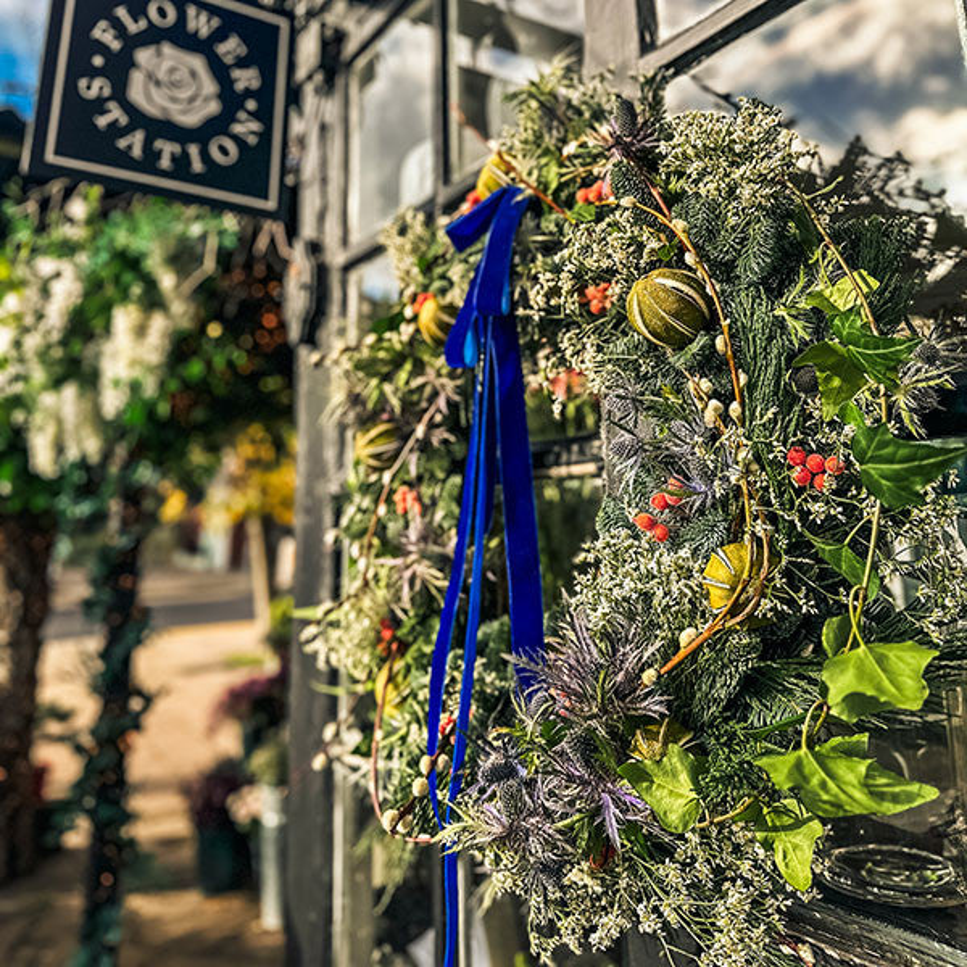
From the camera's viewpoint, the closer of the ribbon tail at 453,590 and the ivy leaf at 843,780 is the ivy leaf.
The camera depth at the dried seed pod at 669,308 is 62.4 centimeters.
The distance from the camera to the blue satin ribbon is 70.0 centimeters.
The camera is separated from the point at 817,531 by 58.6 centimeters.
